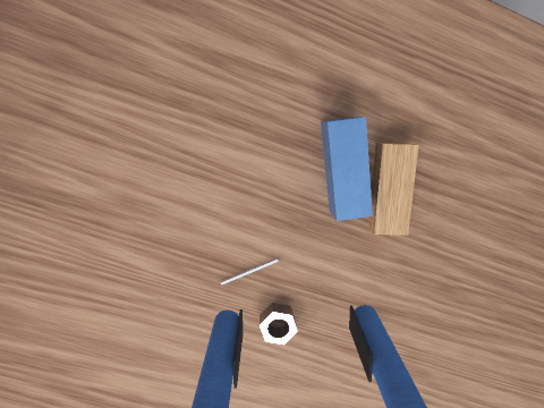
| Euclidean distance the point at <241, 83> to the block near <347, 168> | 5.3 in |
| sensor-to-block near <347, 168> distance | 13.1 in |
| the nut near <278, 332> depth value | 16.0 in |
